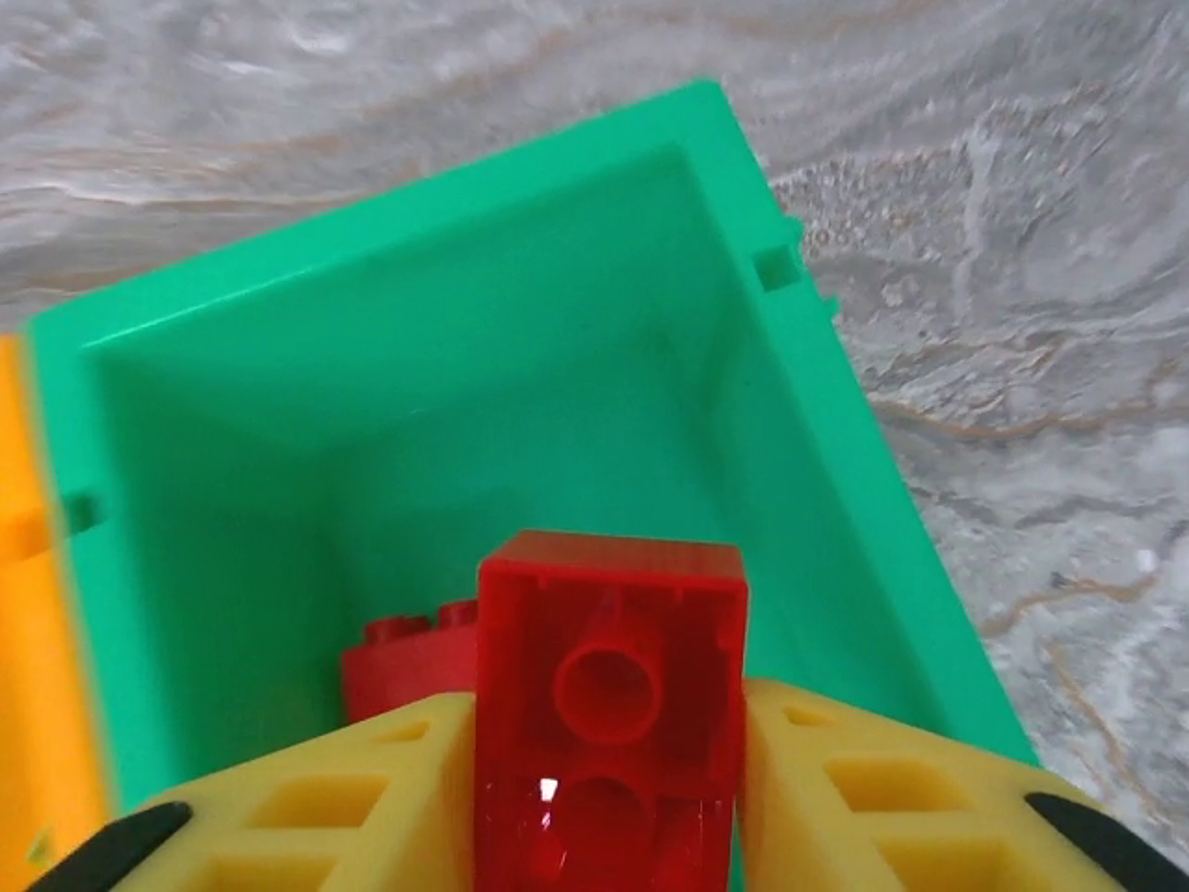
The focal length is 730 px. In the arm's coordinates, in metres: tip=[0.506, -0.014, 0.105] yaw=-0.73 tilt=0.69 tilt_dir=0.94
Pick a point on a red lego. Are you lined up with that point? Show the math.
Red lego: at (608, 714)
Where the gripper would land if lowered vertically: (605, 721)
Error right in the image ≈ 0.001 m
Error up in the image ≈ 0.002 m
Image right, in the arm's axes = (cos(yaw), sin(yaw)) = (cos(-0.73), sin(-0.73)) = (0.745, -0.667)
Image up, in the arm's axes = (-sin(yaw), cos(yaw)) = (0.667, 0.745)
Move = error right × image right + error up × image up = 0.001 × (0.745, -0.667) + 0.002 × (0.667, 0.745) = (0.002, 0.001) m
Goal = tip + move = (0.506, -0.014) + (0.002, 0.001) = (0.508, -0.013) m
Distance to move = √(0.002² + 0.001²) = 0.002 m
Lined up (within 0.02 m)? 0.002 < 0.02, so yes
